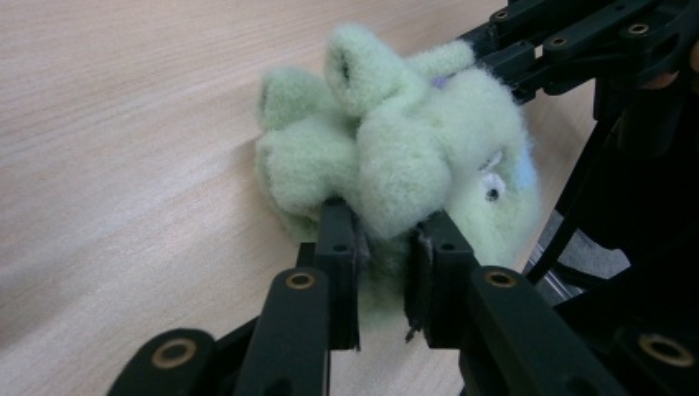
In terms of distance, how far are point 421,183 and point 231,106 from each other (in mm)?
82

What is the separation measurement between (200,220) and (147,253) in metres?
0.017

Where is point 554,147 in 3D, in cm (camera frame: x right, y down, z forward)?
(13.0, -3.2, 22.6)

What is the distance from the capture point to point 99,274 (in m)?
0.090

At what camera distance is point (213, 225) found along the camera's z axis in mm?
108

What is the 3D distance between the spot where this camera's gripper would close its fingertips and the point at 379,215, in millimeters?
30

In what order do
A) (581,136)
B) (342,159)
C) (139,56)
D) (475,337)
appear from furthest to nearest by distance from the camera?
(581,136) → (139,56) → (342,159) → (475,337)

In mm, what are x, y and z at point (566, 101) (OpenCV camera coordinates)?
(158, -71, 260)

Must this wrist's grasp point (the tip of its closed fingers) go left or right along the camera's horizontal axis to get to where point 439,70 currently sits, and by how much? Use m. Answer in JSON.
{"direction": "right", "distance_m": 0.023}

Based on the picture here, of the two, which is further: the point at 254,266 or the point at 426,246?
the point at 254,266

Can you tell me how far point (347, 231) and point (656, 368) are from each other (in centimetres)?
5.6

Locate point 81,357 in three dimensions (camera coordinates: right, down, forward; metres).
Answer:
(-0.062, 0.036, 0.082)

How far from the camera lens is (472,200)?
9.6 centimetres

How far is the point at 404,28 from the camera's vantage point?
20.5 centimetres

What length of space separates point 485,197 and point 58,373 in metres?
0.111

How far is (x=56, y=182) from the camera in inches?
3.71

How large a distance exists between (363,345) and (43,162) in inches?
4.10

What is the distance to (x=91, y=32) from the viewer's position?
0.384 feet

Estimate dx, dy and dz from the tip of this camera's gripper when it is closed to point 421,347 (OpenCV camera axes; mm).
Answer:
(15, 44, 10)

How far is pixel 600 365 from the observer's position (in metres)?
0.048

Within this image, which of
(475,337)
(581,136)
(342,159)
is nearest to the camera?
(475,337)

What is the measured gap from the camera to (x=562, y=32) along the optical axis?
0.131 m

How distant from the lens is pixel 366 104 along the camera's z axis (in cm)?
9.2

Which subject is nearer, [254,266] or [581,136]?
[254,266]

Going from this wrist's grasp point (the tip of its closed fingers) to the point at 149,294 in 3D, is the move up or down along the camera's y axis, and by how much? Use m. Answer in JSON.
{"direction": "down", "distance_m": 0.018}

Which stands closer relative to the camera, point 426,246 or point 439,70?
point 426,246
